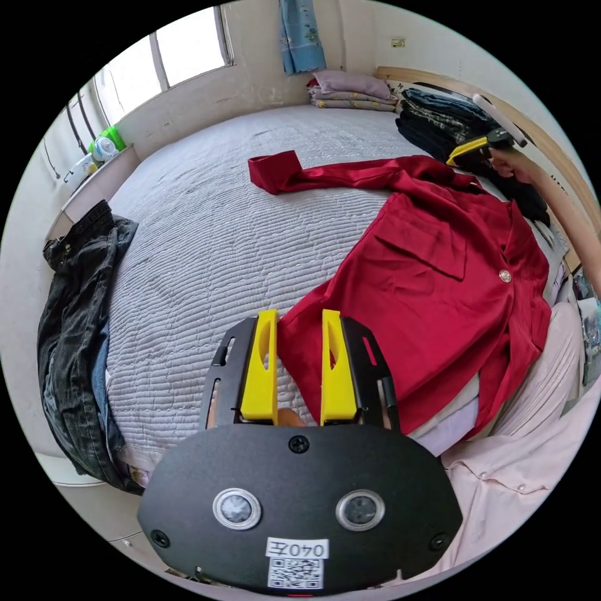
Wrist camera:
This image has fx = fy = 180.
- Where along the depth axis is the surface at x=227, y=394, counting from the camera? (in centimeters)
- Approximately 6.7cm.
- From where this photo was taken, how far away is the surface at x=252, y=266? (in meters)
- Approximately 0.224m.
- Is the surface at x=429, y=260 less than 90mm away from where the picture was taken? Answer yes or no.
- No.
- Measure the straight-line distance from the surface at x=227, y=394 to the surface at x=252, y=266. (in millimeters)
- Approximately 184mm.
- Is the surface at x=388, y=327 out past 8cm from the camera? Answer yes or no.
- Yes.
